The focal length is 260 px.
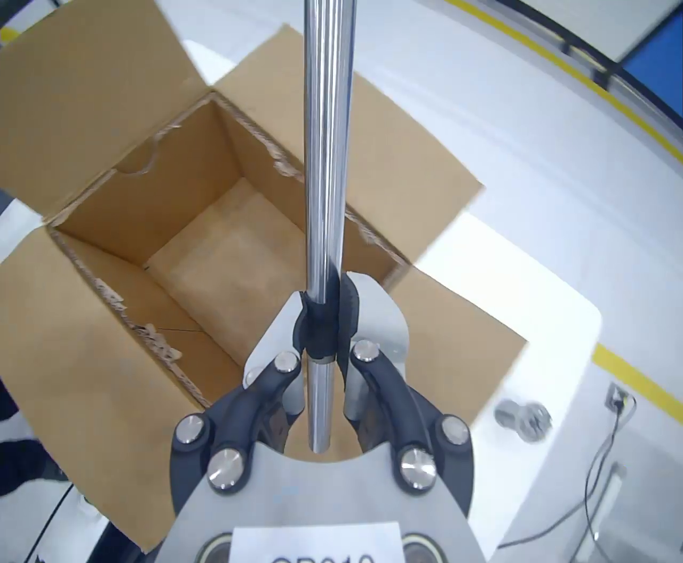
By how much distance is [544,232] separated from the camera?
3.882 ft

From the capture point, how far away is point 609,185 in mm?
1275

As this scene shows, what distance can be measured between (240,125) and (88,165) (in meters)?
0.157

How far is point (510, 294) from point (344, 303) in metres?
0.451

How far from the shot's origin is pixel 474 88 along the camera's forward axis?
1320 mm

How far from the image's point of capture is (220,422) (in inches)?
2.86

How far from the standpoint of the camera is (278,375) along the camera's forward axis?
3.16 inches

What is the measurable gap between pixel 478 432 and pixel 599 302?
129.0 centimetres

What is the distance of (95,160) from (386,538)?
36.0 cm

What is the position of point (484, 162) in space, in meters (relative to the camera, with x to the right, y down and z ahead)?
(0.747, -0.575, 1.233)

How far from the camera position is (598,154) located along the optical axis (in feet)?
4.293

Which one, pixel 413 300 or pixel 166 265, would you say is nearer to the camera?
pixel 413 300

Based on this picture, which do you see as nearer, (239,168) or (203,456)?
(203,456)

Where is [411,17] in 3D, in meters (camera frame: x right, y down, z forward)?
(0.462, -1.532, 1.388)

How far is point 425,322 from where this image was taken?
0.234m

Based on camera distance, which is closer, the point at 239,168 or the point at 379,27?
the point at 239,168

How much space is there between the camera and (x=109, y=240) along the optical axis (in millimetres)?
307

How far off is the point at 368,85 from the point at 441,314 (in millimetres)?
268

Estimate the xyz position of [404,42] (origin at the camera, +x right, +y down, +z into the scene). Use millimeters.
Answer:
(396, -1314, 1344)

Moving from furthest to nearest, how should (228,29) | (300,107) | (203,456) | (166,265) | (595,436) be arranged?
1. (228,29)
2. (595,436)
3. (166,265)
4. (300,107)
5. (203,456)

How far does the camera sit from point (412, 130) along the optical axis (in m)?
0.281

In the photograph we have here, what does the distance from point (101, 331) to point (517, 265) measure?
1.918ft

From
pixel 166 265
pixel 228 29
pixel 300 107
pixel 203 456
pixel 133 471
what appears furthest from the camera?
pixel 228 29
